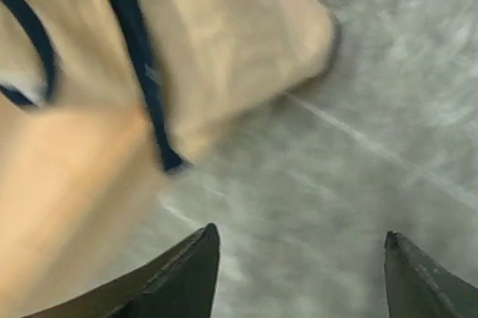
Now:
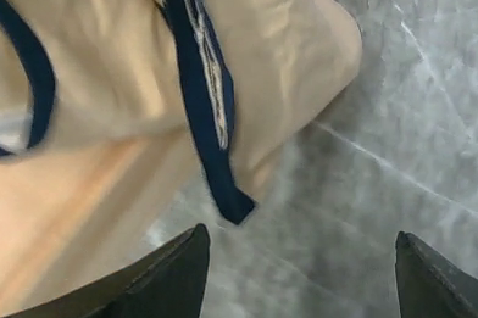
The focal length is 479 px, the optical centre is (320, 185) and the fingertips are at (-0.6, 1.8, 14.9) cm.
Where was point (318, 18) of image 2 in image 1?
[263, 23]
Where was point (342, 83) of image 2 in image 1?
[295, 75]
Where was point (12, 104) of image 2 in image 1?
[31, 68]
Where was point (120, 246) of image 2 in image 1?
[137, 208]
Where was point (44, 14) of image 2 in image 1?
[50, 9]
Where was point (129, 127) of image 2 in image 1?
[124, 97]
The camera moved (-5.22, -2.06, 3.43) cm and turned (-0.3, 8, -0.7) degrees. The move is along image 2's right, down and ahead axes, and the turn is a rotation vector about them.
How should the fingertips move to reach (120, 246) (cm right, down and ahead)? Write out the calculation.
Same point in image 1: (137, 208)
Lens distortion: small
Corrected for the turn = (137, 208) rotated by (0.3, -8, 0.7) degrees = (55, 204)
Parallax in x = 55 - 120 = -65 px
Pixels from centre = 55 - 320 = -265 px
Depth = (focal length * move right - pixels from centre * move ahead) / parallax = (479 * (-5.22) - (-265) * 3.43) / (-65) = (-2500.38 - (-908.95)) / (-65) = -1591.43 / (-65) = 24.5 cm
Right of the camera = (x - centre x) * depth / focal length = (120 - 320) * 24.5 / 479 = -10.2 cm
Down from the camera = (y - centre y) * depth / focal length = (246 - 185) * 24.5 / 479 = 3.1 cm
From the fingertips = (right, down, depth) - fingertips = (-10.2, 3.1, 24.5) - (-0.6, 1.8, 14.9) = (-9.6, 1.3, 9.6) cm
Would closing now pinch that exact spot? no
